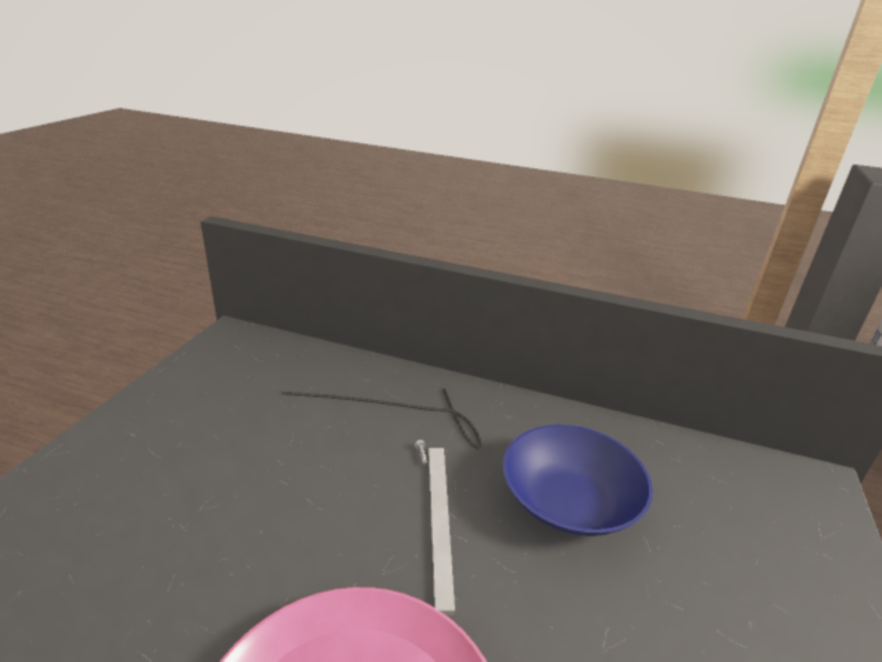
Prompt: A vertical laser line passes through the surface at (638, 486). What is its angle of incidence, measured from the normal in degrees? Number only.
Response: 58

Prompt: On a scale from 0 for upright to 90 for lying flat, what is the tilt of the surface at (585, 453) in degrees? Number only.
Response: 43

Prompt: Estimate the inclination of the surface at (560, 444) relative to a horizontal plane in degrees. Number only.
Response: 51

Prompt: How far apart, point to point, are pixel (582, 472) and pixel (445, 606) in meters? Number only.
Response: 0.19

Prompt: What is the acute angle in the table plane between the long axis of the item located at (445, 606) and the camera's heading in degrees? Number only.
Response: 4

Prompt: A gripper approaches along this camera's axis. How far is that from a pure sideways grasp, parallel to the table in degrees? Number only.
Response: 31

